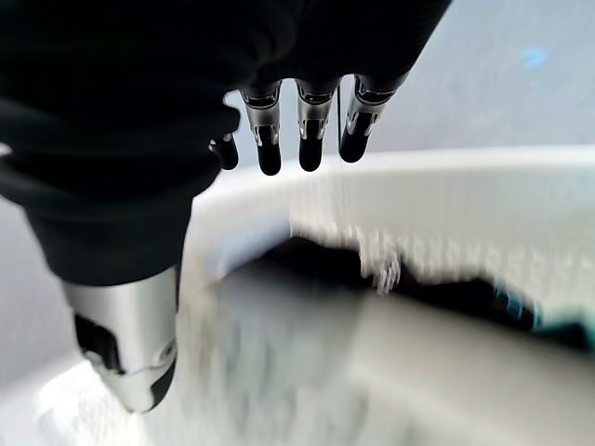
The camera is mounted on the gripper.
Operator: Say which is nearer to the lens: the spot at x=535, y=214 or the spot at x=154, y=267.
Robot: spot at x=154, y=267
Operator: Tell me the distance between the camera and the spot at x=409, y=294. In cm, please. Number only.
Robot: 13
Operator: i need the depth for the spot at x=403, y=208
In cm, please. Number only.
Robot: 27
Operator: Is the spot at x=104, y=363 less than 10 centimetres out from the lens? (Y/N)
Robot: Y
Operator: how far away is the spot at x=535, y=368 from the camera in this shot
In cm, please. Number only.
Robot: 8
Operator: Work out how far the spot at x=195, y=363 is from the camera's viewpoint. In cm, please. Number only.
Robot: 13
Operator: Give me the direct distance from the spot at x=535, y=368 to the spot at x=104, y=363. In cm, please. Number only.
Robot: 11
